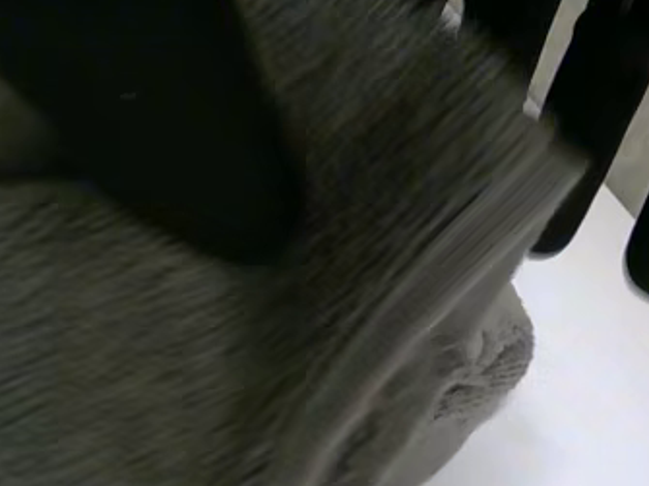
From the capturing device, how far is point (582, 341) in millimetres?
452

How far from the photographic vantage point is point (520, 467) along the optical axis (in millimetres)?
353

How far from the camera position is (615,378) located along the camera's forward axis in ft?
1.442

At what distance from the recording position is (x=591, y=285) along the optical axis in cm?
50.4

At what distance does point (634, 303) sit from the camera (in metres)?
0.522

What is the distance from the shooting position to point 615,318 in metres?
0.490

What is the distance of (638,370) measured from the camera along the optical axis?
46.0cm

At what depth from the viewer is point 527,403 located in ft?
1.272

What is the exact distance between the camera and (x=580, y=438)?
0.387 meters
